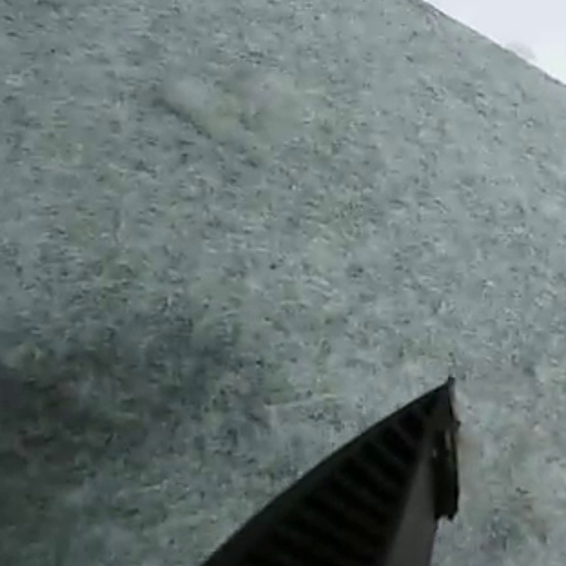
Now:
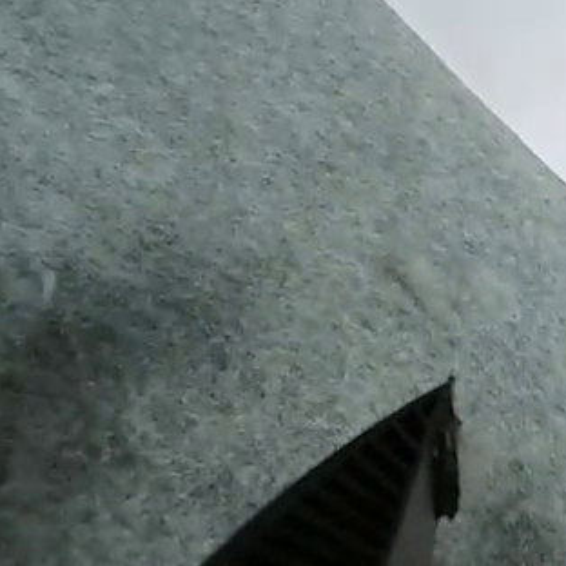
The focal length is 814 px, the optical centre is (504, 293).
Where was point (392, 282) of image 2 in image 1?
[163, 115]
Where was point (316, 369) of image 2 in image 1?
[84, 227]
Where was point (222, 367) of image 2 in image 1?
out of view
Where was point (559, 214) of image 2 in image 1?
[363, 2]
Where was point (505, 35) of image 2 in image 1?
out of view
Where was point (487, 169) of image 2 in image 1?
out of view
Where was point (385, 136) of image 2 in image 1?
out of view
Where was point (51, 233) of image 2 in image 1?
out of view
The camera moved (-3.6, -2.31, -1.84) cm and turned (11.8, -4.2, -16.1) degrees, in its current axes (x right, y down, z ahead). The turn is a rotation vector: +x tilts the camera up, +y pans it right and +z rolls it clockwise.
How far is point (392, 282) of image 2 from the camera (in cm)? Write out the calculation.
Match in image 1: (163, 115)
Lens distortion: small
Corrected for the turn = (163, 115) rotated by (-11.8, 4.2, 16.1) degrees = (276, 212)
Shift in x = 276 − 392 = -116 px
Pixels from centre = 276 − 504 = -228 px
Depth = (focal length × move right − pixels from centre × move ahead) / shift = (814 × (-3.6) − (-228) × (-1.84)) / (-116) = (-2930.4 − 419.52) / (-116) = -3349.92 / (-116) = 28.9 cm
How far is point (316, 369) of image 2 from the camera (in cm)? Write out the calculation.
Match in image 1: (84, 227)
Lens distortion: small
Corrected for the turn = (84, 227) rotated by (-11.8, 4.2, 16.1) degrees = (170, 291)
Shift in x = 170 − 316 = -146 px
Pixels from centre = 170 − 504 = -334 px
Depth = (focal length × move right − pixels from centre × move ahead) / shift = (814 × (-3.6) − (-334) × (-1.84)) / (-146) = (-2930.4 − 614.56) / (-146) = -3544.96 / (-146) = 24.3 cm
